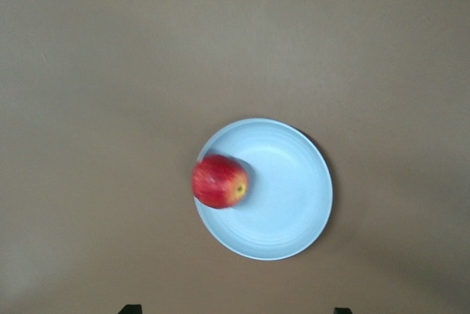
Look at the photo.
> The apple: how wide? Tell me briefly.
7.5 cm wide.
